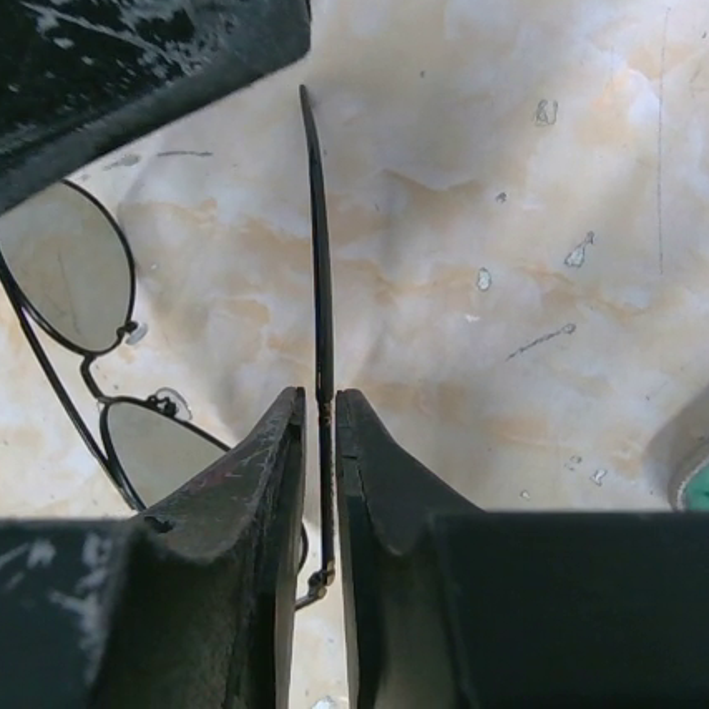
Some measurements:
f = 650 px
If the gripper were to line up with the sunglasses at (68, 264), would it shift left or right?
I'm going with left.

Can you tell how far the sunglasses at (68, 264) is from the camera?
215 mm.

